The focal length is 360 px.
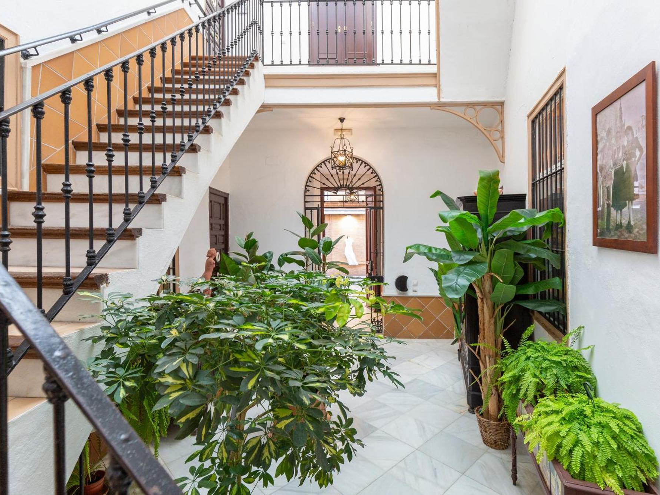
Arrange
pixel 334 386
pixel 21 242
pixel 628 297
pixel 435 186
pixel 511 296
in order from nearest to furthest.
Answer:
pixel 334 386
pixel 628 297
pixel 21 242
pixel 511 296
pixel 435 186

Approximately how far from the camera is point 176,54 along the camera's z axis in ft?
13.7

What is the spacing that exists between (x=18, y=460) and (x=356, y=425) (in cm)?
221

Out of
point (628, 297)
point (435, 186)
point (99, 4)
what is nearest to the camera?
point (628, 297)

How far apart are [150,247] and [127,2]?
10.0 feet

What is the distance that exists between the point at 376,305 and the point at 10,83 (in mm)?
2745

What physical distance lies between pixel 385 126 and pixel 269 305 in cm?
446

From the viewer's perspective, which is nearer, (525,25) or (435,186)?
(525,25)

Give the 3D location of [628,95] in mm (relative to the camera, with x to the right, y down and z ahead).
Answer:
(1234, -627, 1484)

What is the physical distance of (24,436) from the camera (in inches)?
44.1

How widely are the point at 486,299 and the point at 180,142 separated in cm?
233

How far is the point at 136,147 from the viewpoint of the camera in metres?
2.44

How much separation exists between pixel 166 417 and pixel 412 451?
1.74 meters

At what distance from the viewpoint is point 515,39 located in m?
3.50

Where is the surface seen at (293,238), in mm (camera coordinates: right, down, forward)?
(-555, -137, 5452)

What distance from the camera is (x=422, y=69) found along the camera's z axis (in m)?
4.36

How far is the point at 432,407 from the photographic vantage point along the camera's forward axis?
3.08 metres

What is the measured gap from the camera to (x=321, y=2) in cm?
547

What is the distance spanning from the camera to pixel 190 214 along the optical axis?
7.43 feet

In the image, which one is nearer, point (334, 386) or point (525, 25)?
point (334, 386)

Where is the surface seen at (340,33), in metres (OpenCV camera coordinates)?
(0.16, -3.37, 5.62)

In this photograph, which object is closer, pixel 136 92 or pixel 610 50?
pixel 610 50

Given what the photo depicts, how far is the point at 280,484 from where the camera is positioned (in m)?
2.13
